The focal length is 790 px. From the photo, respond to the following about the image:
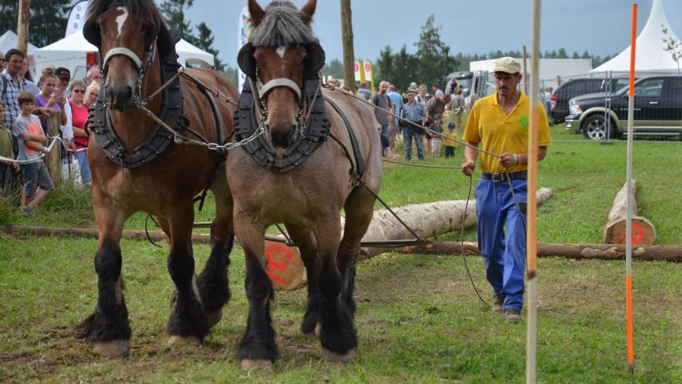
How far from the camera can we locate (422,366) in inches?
193

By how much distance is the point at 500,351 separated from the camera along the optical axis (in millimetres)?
5215

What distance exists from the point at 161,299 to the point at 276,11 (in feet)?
10.2

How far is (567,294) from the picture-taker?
7.20m

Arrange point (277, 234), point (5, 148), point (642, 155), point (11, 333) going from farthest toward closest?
point (642, 155), point (5, 148), point (277, 234), point (11, 333)

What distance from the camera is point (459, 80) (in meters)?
44.5

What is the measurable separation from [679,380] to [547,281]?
320 centimetres

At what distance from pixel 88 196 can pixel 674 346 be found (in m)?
8.80

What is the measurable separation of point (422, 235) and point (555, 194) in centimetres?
490

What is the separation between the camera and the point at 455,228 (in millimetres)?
10242

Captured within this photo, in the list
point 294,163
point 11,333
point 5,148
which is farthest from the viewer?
point 5,148

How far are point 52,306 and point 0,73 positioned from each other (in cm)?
511

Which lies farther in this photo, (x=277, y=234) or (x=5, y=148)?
(x=5, y=148)

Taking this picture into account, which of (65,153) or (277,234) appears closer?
(277,234)

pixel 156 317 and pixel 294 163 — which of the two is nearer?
pixel 294 163

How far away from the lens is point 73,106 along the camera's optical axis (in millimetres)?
11664

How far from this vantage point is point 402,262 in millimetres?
8719

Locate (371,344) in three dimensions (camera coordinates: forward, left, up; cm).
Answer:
(547, -21, -106)

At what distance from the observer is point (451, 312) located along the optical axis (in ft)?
21.1

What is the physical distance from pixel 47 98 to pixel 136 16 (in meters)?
7.01

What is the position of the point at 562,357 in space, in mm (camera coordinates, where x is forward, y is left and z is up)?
(5066, -1418, -1059)

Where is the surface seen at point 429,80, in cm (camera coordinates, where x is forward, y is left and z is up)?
(6322, -710, 892)

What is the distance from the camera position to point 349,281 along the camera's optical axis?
6.07 metres
